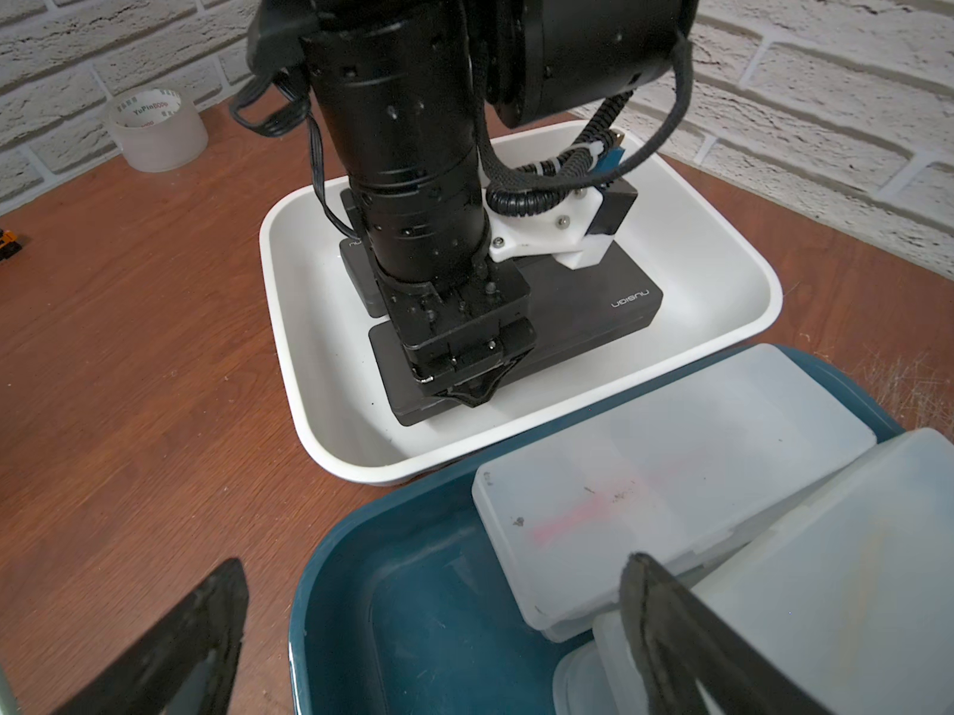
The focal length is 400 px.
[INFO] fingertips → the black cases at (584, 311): 9.1 in
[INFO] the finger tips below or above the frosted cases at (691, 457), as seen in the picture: below
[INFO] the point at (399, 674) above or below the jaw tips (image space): below
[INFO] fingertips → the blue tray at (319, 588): 5.5 in
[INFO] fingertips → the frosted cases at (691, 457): 6.6 in
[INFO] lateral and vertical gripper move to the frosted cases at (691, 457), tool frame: 5.0 in to the right, 1.9 in down
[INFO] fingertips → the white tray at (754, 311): 12.2 in
